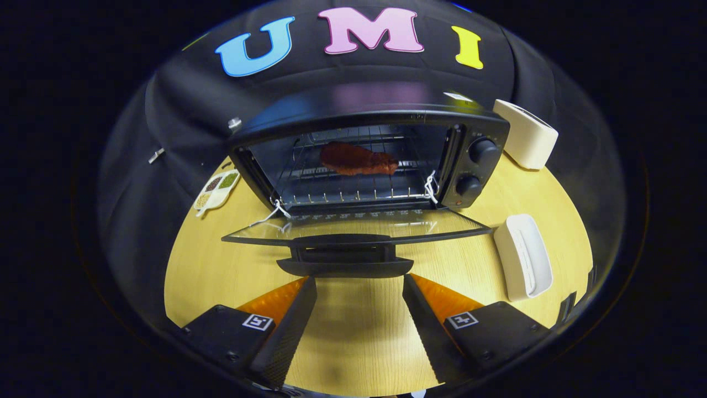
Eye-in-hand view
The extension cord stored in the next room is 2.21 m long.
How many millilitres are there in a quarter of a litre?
There are 250 millilitres in a quarter of a litre.
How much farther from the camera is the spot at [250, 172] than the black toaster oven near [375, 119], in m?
around 0.06 meters
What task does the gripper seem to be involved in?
It seems to be cooking food in a small oven, either putting it in or taking it out.
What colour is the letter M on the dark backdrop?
Pink
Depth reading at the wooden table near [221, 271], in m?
around 0.25 meters
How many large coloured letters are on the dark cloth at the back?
Three
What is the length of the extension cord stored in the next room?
2.21 m
